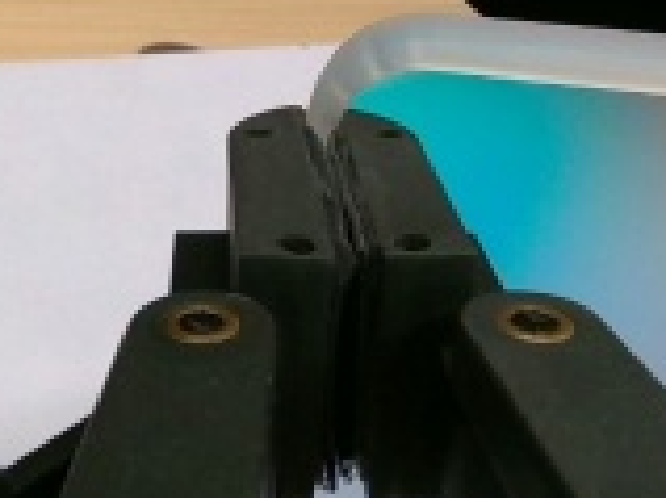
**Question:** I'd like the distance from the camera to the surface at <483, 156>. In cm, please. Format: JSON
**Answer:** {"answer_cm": 13.2}

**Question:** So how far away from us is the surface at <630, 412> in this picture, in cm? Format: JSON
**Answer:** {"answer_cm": 6.6}

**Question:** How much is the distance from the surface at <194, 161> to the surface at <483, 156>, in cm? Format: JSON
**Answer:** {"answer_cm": 24.8}

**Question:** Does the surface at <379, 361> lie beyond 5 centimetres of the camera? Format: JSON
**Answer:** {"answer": true}

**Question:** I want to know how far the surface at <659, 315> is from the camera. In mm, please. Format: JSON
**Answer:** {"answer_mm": 155}

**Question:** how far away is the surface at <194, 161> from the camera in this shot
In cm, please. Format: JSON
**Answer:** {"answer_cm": 36.6}

